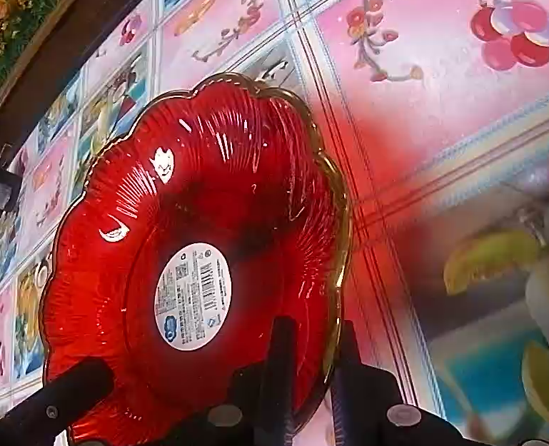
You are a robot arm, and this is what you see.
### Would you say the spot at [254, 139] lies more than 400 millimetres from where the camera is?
no

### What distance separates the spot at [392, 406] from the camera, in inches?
approximately 3.1 inches

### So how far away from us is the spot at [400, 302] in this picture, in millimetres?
approximately 160 millimetres

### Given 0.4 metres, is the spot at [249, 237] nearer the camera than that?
yes

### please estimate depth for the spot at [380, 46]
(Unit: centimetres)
approximately 20.6 centimetres

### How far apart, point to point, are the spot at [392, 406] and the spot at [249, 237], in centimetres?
approximately 9.2 centimetres

